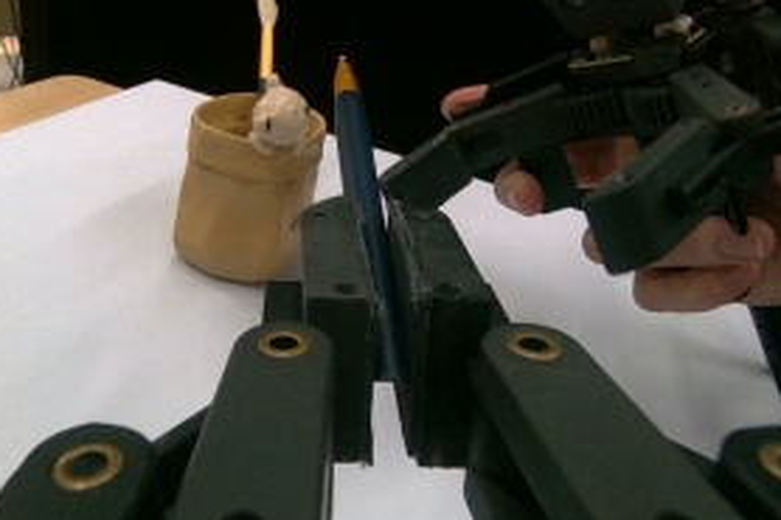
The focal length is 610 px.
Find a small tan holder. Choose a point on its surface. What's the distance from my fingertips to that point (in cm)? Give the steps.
Where the fingertips would meet: at (360, 282), depth ≈ 11.4 cm
Small tan holder: at (243, 203), depth ≈ 29.8 cm
Ahead = object depth − fingertip depth = 29.8 − 11.4 = 18.4 cm
Right of the fingertips ≈ -4.2 cm
Down from the fingertips ≈ -2.6 cm
Total distance = √(ahead² + right² + down²) = √(18.4² + (-4.2)² + (-2.6)²) = 19.1 cm
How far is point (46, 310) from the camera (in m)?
0.28
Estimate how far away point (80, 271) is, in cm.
30.8
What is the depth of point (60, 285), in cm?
29.6
